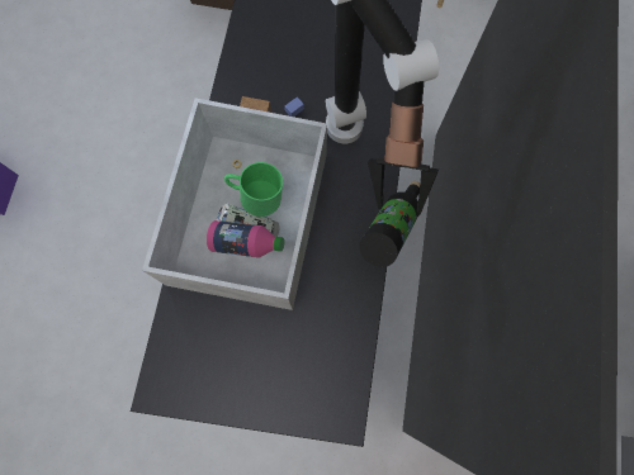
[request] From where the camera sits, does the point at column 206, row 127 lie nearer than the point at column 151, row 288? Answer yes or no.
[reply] yes
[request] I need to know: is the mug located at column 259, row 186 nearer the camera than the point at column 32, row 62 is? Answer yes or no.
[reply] yes
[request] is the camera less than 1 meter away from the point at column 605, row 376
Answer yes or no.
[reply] yes
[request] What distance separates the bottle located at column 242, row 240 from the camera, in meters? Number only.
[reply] 1.08
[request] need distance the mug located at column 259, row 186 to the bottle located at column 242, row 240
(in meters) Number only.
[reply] 0.18
